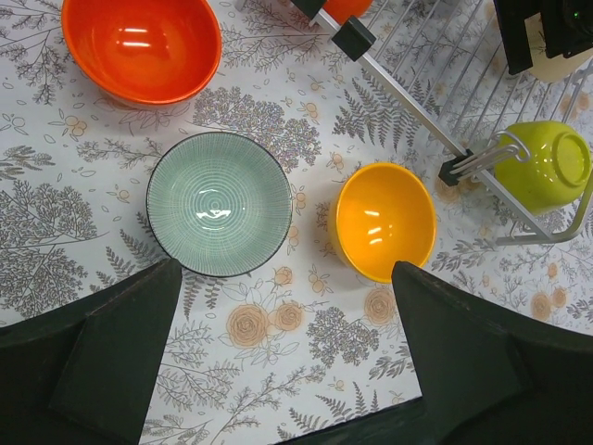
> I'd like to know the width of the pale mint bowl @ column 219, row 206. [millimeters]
110mm
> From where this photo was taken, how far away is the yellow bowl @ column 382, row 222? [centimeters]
37.7cm
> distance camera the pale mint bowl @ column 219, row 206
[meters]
0.320m
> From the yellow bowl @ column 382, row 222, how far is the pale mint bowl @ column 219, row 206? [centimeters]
16.8cm
